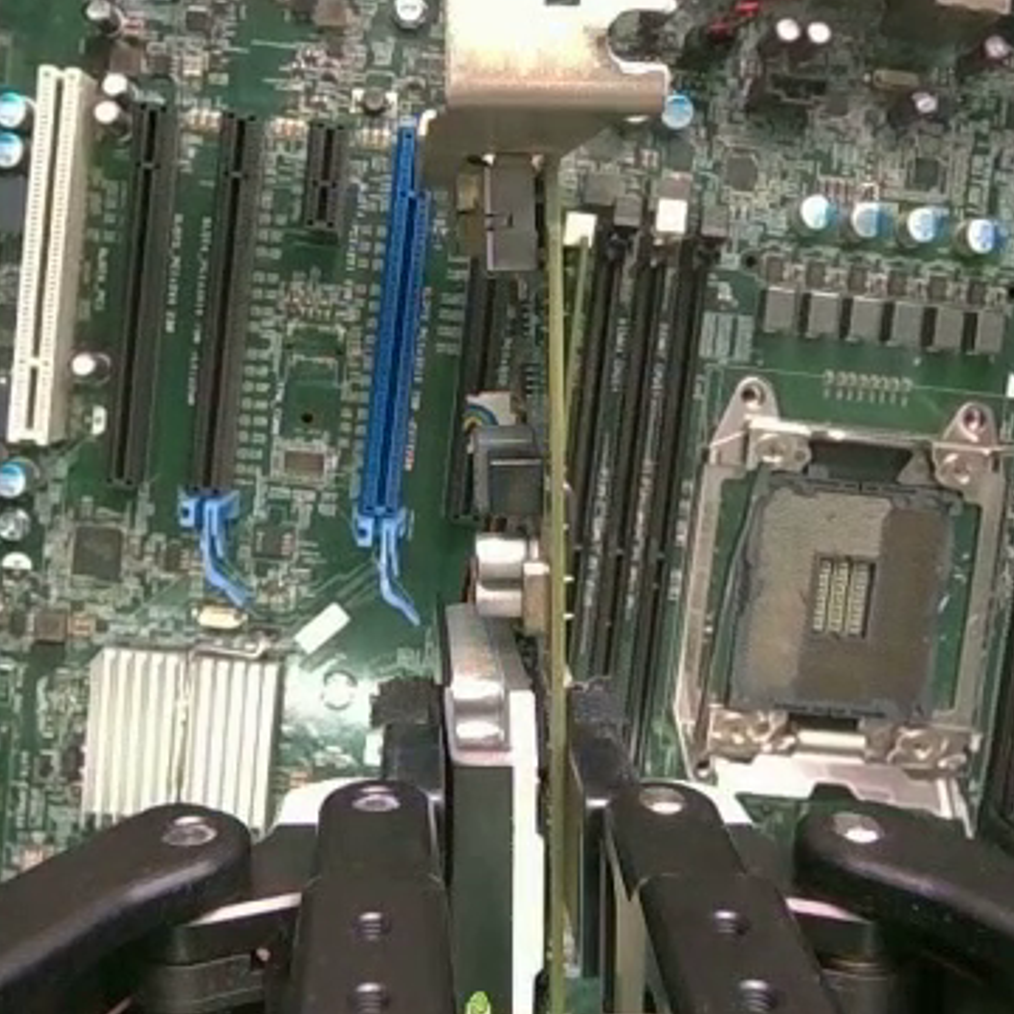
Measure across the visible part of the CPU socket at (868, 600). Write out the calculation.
Actual size ≈ 7.7 cm
Edge pixels: (689, 579), (989, 615)
Size in the image = √((989 - 689)² + (615 - 579)²) = 302 px
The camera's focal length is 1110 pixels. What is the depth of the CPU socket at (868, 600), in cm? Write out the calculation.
Distance from the camera = focal length × actual size / size in the image = 1110 × 7.7 / 302 = 28.3 cm
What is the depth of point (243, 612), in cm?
26.9
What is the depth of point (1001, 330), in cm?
26.6
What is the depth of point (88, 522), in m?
0.267
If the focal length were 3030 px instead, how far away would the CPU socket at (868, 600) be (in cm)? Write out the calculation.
Distance from the camera = focal length × actual size / size in the image = 3030 × 7.7 / 302 = 77.3 cm
